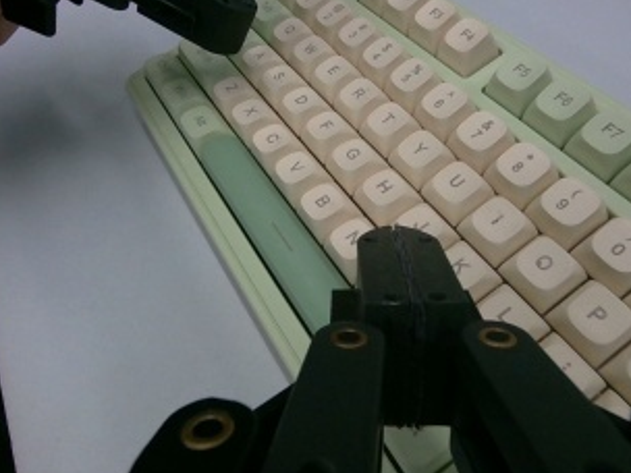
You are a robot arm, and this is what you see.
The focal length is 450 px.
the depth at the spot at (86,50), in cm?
28.9 cm
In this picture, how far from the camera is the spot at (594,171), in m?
0.135 m
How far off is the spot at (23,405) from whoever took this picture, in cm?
17.3 cm
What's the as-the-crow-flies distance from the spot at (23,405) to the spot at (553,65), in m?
0.227 m
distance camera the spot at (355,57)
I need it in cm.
18.7 cm
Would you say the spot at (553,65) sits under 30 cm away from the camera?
yes
